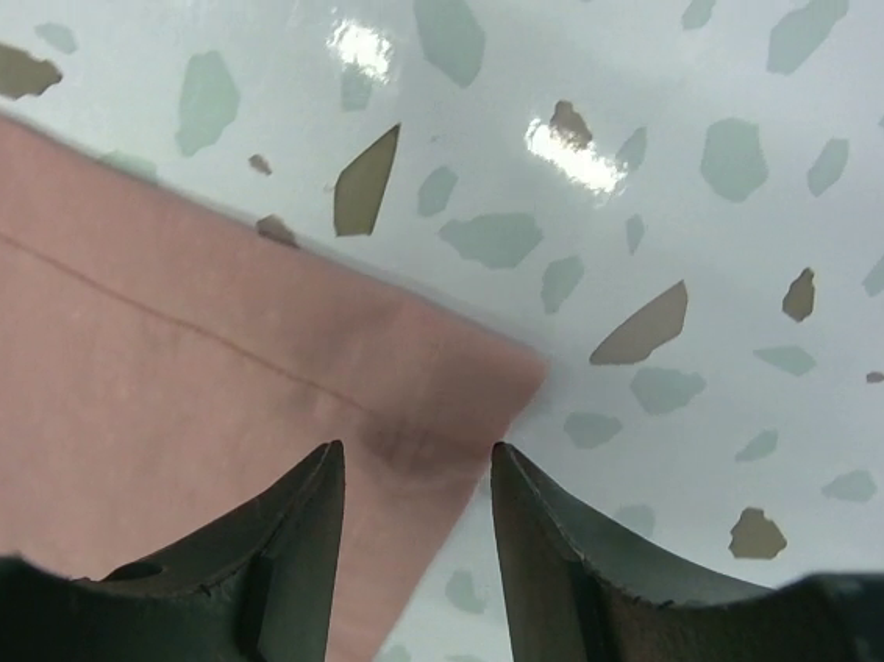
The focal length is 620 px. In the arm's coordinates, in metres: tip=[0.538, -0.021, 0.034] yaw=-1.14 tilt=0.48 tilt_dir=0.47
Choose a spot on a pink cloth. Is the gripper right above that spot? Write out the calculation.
Pink cloth: pixel (130, 359)
Where the gripper would land: (417, 428)
Offset right in the image ≈ -0.075 m
Offset up in the image ≈ 0.019 m
Image right, in the arm's axes = (cos(yaw), sin(yaw)) = (cos(-1.14), sin(-1.14)) = (0.418, -0.909)
Image up, in the arm's axes = (-sin(yaw), cos(yaw)) = (0.909, 0.418)
Move = offset right × image right + offset up × image up = -0.075 × (0.418, -0.909) + 0.019 × (0.909, 0.418) = (-0.014, 0.076) m
New position = tip + move = (0.538, -0.021) + (-0.014, 0.076) = (0.524, 0.055) m
Length of the move = √((-0.014)² + 0.076²) = 0.077 m
Lined up (within 0.02 m)? 0.077 ≥ 0.02, so no
